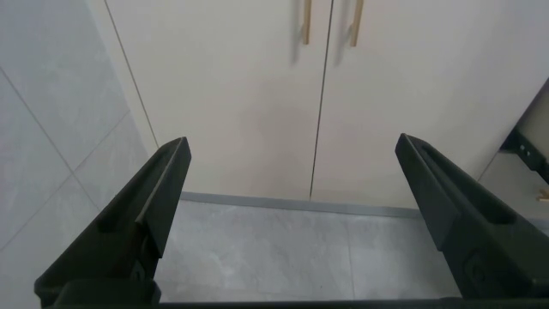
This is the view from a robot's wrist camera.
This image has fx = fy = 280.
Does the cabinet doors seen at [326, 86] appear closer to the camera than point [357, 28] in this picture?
no

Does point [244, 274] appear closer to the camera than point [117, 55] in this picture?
no

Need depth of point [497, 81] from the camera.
approx. 524 mm

